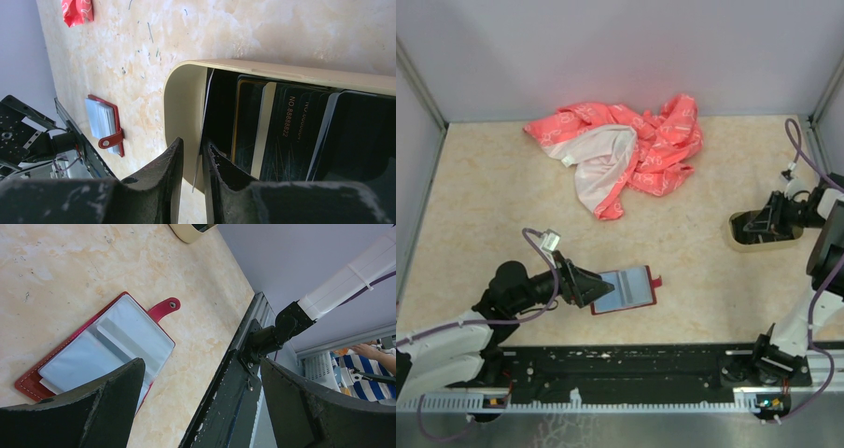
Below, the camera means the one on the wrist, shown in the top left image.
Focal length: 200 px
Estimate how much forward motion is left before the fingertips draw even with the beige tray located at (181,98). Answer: 4.1 centimeters
